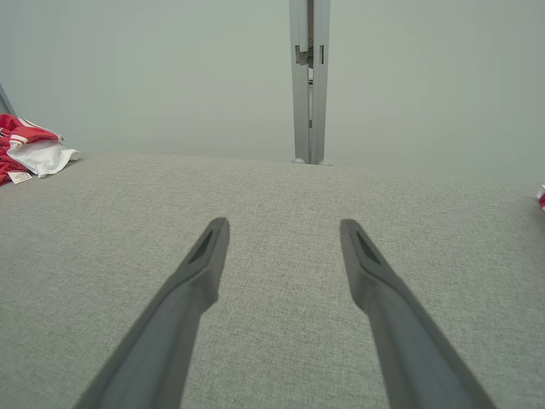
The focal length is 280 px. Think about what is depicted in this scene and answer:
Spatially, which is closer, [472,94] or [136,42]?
[472,94]

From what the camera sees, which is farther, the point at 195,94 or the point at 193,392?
the point at 195,94

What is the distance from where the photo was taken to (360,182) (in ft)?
1.169

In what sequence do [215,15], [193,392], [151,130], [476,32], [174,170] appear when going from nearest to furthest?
[193,392]
[174,170]
[476,32]
[215,15]
[151,130]

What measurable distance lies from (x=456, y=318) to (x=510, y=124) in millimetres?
568

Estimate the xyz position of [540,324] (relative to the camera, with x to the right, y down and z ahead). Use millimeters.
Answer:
(182, 81, 181)

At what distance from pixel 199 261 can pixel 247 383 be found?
12.4 centimetres

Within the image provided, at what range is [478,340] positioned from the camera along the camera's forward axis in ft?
0.577

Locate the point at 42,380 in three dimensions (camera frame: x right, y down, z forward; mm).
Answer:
(-153, 117, 179)

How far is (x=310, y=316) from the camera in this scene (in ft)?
0.651

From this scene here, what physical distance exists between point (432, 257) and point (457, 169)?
503 millimetres

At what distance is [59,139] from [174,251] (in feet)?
1.369

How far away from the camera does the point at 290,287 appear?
0.219 metres

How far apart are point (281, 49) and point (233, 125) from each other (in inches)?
8.64

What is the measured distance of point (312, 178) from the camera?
1.221ft

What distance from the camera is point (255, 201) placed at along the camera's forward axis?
32.4cm

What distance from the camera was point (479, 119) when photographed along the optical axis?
1.856ft

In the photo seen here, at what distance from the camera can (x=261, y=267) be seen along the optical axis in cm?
23.7

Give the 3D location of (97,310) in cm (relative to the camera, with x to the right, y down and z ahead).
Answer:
(-13.8, 8.3, 21.8)

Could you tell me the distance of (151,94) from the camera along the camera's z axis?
2.459 ft

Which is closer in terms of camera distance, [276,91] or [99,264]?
[99,264]

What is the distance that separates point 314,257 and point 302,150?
1.687ft

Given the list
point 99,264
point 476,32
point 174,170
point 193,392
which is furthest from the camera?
point 476,32
